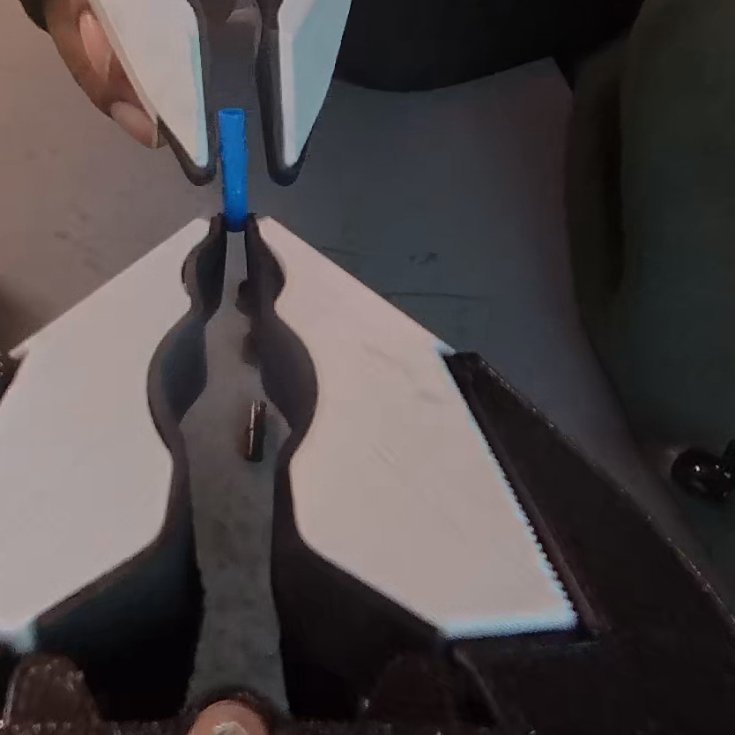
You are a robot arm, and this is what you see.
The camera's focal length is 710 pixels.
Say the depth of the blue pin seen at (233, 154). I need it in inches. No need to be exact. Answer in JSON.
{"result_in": 5}

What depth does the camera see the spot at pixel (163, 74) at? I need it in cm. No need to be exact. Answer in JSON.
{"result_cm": 12}

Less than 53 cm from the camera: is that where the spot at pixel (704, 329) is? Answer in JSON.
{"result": true}

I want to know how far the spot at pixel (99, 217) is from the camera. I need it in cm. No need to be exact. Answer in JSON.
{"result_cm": 21}

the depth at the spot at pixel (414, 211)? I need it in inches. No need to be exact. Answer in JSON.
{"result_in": 10}

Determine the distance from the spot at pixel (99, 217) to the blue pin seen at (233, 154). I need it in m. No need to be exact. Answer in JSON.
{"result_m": 0.11}

